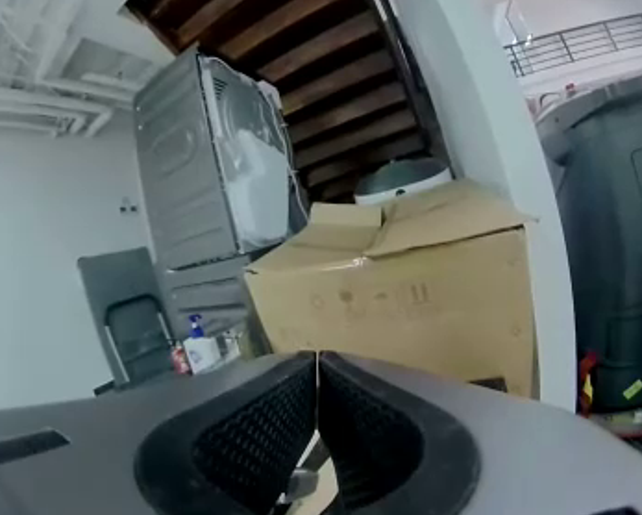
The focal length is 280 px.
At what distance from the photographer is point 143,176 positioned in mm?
1092

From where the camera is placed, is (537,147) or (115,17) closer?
(537,147)

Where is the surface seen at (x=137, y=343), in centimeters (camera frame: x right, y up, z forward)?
(-144.9, -72.6, 202.6)

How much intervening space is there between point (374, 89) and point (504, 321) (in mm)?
2002

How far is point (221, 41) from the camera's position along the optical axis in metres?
1.463

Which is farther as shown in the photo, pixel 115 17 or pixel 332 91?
pixel 332 91

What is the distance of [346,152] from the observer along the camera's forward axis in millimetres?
2351

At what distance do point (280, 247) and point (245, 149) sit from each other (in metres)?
0.483

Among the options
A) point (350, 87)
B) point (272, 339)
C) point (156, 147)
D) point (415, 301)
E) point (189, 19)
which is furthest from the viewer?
point (350, 87)

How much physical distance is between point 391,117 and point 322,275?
2.034 meters

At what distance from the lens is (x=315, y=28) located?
140.7 cm

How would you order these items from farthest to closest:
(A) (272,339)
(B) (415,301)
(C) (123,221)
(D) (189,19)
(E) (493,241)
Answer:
(C) (123,221), (D) (189,19), (A) (272,339), (B) (415,301), (E) (493,241)

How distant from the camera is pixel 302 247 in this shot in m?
0.783

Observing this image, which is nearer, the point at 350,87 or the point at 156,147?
the point at 156,147

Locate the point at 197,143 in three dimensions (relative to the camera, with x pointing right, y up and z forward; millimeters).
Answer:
(-464, 408, 930)

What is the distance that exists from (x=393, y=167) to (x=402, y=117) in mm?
1015

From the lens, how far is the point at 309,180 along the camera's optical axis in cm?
269.8

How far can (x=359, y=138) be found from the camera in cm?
220.5

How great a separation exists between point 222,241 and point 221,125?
432mm

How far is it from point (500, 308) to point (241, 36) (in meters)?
1.993

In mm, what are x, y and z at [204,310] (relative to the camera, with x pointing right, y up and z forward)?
(-459, -217, 1080)

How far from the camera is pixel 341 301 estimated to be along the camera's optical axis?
0.488m

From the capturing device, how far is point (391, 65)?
1.565 m
